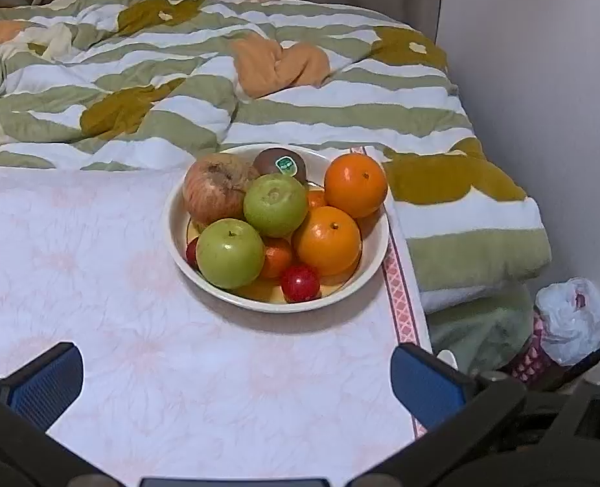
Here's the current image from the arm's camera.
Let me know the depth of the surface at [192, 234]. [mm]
437 mm.
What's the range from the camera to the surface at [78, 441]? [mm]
304 mm.
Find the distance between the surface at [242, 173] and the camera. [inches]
16.4 in.
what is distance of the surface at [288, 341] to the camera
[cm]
38.3 cm.
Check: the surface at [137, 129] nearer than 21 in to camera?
No.
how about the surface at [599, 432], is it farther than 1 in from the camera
Yes.
